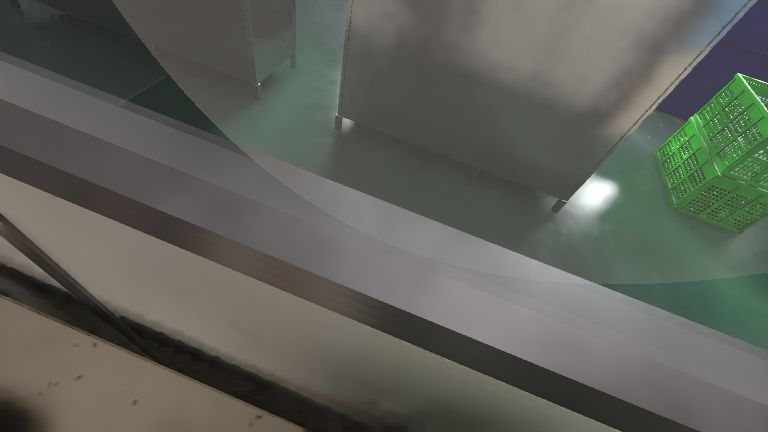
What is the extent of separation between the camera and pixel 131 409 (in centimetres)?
39.0

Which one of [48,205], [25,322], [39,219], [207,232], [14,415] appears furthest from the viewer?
[25,322]

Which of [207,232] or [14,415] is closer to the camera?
[207,232]

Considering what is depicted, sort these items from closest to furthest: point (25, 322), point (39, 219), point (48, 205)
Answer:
point (48, 205)
point (39, 219)
point (25, 322)

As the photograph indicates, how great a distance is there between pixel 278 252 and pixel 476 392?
0.177 m

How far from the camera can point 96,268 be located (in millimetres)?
348

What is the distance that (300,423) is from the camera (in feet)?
2.398

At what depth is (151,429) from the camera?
0.383 m

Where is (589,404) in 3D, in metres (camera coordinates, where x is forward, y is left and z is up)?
(0.192, -0.116, -0.107)

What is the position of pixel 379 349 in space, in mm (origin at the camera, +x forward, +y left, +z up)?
(250, 3, -98)

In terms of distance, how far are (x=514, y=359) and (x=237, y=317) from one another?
0.791 ft

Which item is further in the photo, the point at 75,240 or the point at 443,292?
the point at 75,240

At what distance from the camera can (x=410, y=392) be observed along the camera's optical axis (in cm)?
30.3

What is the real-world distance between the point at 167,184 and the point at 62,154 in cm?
6.5

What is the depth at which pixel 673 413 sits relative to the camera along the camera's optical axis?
176 mm

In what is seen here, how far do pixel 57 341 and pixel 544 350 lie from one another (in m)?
0.547

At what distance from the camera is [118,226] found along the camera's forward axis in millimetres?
243

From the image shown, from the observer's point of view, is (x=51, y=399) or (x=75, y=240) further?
(x=51, y=399)

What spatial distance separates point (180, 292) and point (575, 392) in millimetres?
319

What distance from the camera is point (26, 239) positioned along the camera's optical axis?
0.347m

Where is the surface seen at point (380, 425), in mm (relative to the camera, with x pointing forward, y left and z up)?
(457, 5, -282)

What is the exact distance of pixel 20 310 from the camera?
430mm

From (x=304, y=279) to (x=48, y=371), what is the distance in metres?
0.426
